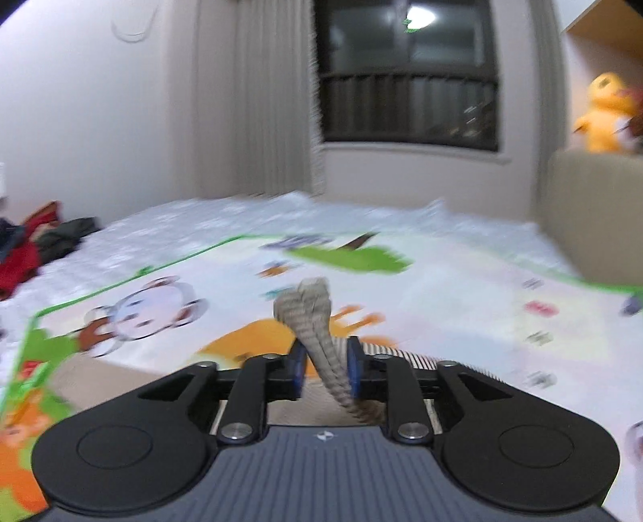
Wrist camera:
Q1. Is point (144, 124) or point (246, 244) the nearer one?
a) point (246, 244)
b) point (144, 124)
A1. a

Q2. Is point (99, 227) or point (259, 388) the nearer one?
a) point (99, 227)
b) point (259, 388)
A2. b

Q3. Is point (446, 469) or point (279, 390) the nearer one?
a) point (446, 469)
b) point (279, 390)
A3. a

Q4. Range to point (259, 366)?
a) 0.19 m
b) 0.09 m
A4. b

